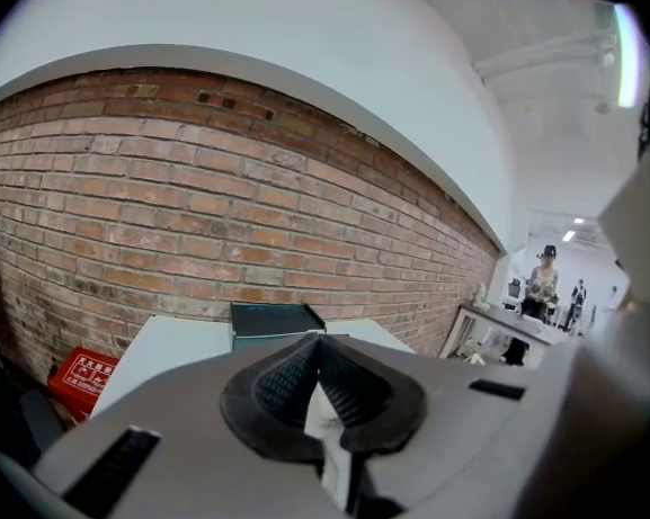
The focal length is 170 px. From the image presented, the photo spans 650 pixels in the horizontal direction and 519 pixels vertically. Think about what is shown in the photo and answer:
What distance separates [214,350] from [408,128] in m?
0.841

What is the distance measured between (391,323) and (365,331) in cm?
28.2

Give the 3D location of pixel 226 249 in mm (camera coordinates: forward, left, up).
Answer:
(420, 265, 25)

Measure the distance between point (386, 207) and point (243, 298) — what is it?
60.7 cm

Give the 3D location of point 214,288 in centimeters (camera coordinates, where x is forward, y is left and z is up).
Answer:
(42.6, 31.0, -8.6)

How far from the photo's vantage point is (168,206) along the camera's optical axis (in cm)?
32.5

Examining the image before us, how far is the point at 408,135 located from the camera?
1.432ft

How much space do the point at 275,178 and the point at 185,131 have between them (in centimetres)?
28.5

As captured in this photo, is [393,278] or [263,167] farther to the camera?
[393,278]

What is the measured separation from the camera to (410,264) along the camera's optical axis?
783mm

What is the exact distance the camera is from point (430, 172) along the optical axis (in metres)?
0.608

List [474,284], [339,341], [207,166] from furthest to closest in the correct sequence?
1. [474,284]
2. [207,166]
3. [339,341]

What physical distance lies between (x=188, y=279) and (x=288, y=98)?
0.606 meters

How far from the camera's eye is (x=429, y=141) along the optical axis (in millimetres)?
488

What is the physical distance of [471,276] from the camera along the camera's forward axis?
1.297 meters

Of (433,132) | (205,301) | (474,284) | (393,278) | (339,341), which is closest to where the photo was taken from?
(339,341)

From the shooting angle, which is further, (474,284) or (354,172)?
(474,284)

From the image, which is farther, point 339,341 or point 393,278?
point 393,278

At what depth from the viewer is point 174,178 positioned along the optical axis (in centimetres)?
31.5

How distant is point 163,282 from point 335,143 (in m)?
0.661

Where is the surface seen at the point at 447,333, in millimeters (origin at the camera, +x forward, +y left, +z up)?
(1331, -1134, -698)

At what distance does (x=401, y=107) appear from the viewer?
0.403 m

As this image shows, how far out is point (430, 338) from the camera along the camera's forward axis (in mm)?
1147
